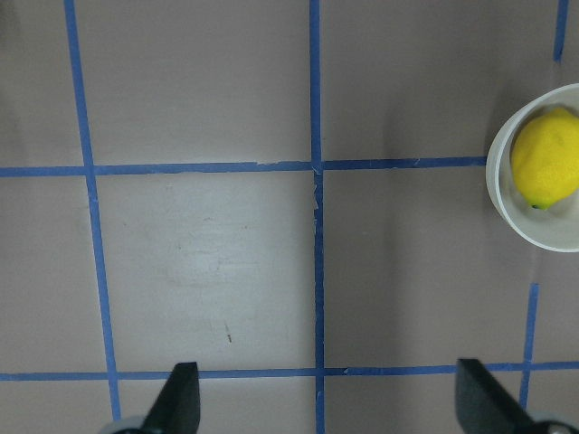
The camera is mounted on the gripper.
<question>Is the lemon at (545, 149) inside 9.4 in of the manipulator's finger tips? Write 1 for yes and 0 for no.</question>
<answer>0</answer>
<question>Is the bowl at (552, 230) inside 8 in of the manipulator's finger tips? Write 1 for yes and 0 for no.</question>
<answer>0</answer>
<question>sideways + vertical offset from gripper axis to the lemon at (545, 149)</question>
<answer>right: 8.6 in / up: 3.7 in</answer>
